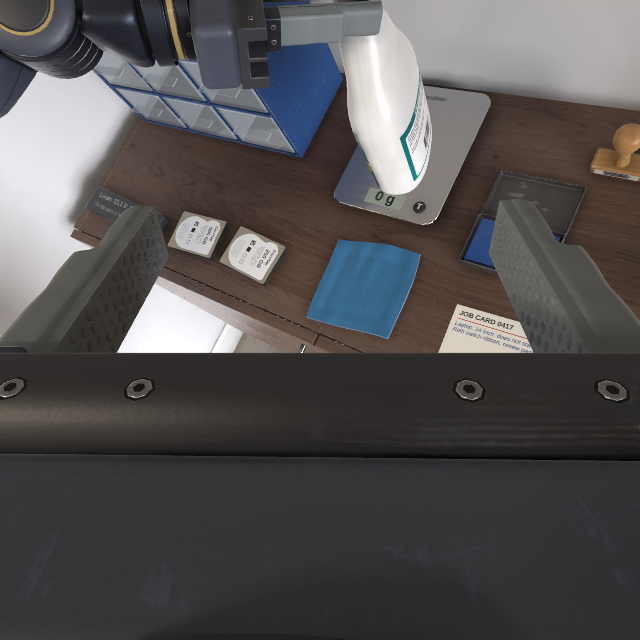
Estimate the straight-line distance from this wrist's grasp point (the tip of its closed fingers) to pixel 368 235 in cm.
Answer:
56.0

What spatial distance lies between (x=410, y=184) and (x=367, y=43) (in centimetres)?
15.3

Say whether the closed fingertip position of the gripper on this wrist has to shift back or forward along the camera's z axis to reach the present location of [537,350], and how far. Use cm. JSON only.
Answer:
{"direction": "back", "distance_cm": 3.9}

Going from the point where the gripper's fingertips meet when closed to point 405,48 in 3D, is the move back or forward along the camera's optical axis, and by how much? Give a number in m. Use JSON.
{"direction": "forward", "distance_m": 0.245}

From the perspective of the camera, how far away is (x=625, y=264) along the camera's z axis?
1.866 feet

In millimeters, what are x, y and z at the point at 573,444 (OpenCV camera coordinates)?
(34, 17, 63)

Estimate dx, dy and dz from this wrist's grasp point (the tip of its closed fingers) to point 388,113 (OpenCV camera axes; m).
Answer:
(0.056, -0.143, 0.239)

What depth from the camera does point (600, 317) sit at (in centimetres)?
10.3

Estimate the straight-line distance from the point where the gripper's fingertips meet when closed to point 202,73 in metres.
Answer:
0.232

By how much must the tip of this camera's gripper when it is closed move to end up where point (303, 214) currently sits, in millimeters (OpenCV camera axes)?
(-28, -138, 602)

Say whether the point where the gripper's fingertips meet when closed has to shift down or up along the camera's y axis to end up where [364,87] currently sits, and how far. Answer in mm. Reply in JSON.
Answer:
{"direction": "up", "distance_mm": 158}

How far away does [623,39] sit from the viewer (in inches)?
21.75

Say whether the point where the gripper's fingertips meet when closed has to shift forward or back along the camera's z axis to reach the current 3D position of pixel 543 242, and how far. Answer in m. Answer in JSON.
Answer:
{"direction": "back", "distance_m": 0.033}

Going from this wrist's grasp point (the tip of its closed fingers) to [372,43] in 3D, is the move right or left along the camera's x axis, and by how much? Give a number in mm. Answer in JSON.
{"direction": "right", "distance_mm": 38}

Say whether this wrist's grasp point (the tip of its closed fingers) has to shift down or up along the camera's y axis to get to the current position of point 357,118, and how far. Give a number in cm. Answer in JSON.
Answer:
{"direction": "up", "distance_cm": 14.2}

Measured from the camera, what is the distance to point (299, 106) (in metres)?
0.746

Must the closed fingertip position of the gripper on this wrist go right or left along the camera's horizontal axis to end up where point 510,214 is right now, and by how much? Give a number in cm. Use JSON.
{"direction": "right", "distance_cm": 5.5}

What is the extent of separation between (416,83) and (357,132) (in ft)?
0.231

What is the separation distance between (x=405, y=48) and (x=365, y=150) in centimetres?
8.8

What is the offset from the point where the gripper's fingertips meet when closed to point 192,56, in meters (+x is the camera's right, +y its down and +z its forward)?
(-0.093, -0.159, 0.183)
